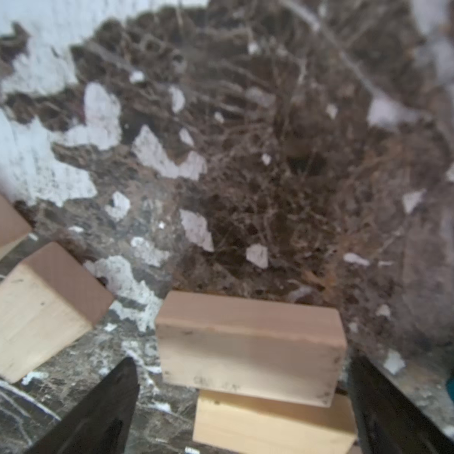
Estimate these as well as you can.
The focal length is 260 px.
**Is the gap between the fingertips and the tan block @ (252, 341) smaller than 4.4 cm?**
Yes

